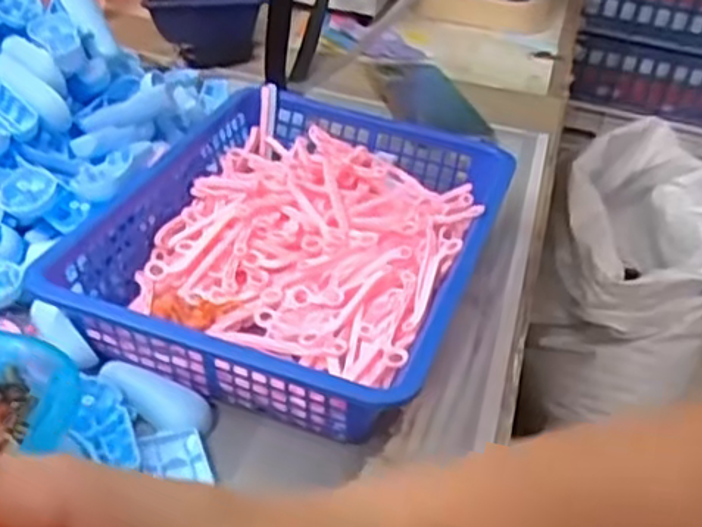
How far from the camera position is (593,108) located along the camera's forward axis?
5.161ft

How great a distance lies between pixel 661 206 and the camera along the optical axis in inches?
53.39

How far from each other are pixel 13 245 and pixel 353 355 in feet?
0.74

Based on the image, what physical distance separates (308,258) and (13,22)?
270mm

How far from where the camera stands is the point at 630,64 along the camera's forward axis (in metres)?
1.52

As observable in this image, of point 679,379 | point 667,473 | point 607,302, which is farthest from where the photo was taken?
point 679,379

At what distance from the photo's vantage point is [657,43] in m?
1.50

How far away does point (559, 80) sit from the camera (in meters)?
0.95

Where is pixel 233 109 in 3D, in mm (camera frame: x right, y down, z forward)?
(-88, -115, 678)

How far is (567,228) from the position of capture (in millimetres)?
1219

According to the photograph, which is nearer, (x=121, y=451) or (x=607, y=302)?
(x=121, y=451)

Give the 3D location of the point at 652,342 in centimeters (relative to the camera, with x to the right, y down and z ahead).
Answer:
(41.9, 10.9, 126.4)

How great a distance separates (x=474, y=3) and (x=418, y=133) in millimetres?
448

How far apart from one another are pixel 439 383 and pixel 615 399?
0.86 meters

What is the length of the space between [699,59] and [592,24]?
0.606 feet

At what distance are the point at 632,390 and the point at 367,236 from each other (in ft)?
2.85

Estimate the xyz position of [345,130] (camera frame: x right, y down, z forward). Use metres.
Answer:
(-0.004, -0.099, 0.671)

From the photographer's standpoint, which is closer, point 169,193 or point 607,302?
point 169,193

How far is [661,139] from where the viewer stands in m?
1.31

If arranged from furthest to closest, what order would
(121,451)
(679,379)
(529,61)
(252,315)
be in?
1. (679,379)
2. (529,61)
3. (252,315)
4. (121,451)

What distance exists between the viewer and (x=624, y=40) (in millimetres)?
1516

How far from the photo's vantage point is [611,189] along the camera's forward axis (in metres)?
1.35
